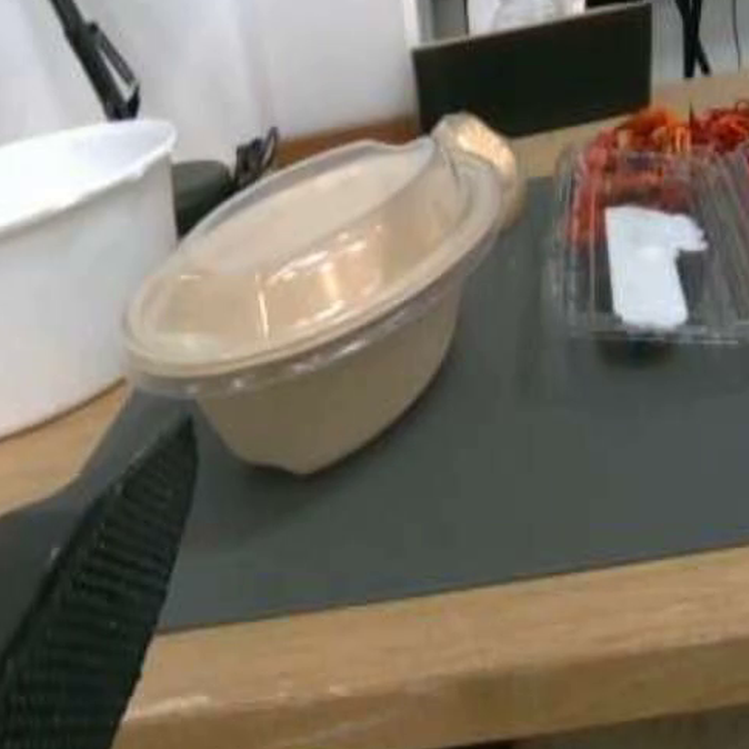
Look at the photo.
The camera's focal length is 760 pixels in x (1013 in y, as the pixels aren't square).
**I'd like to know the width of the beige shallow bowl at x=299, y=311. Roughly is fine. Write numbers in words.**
Thirteen centimetres

